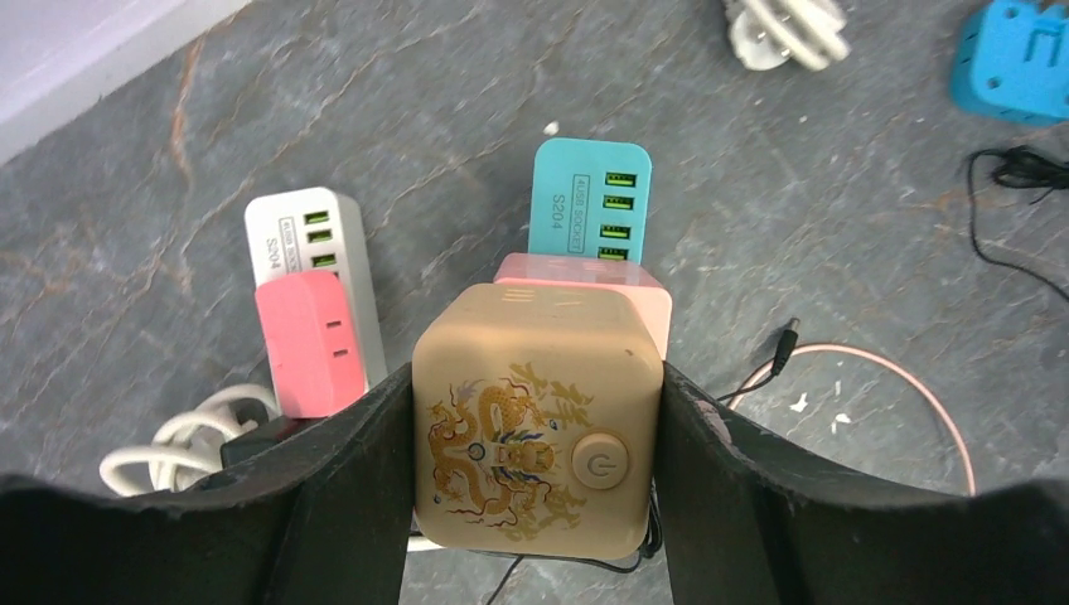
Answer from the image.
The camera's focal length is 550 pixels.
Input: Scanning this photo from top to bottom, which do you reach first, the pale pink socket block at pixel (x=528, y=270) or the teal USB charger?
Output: the teal USB charger
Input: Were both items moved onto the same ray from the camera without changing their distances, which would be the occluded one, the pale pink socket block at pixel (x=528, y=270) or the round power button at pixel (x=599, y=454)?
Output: the pale pink socket block
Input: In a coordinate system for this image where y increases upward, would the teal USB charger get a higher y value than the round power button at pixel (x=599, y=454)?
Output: yes
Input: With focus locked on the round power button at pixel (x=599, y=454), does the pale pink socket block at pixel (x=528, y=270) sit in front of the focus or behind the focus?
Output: behind the focus
